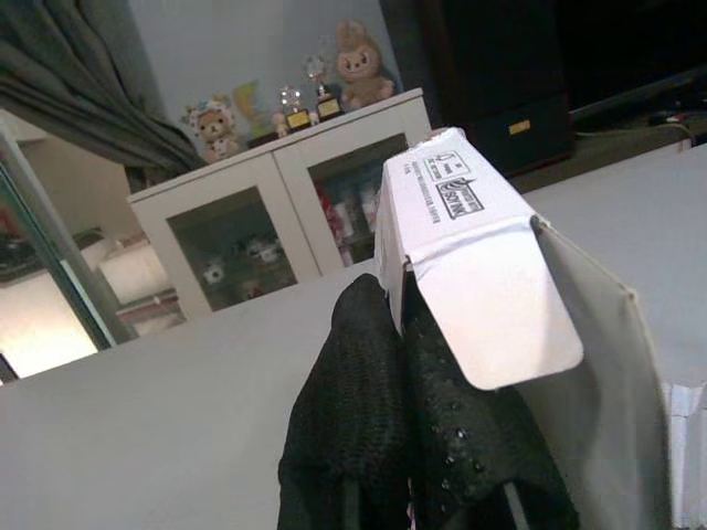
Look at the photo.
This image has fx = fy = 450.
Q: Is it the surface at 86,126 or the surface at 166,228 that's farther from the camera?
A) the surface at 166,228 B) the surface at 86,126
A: B
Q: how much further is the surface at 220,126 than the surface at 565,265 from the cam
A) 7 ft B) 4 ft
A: B
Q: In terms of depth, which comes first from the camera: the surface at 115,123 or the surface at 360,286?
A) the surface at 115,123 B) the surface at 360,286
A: B
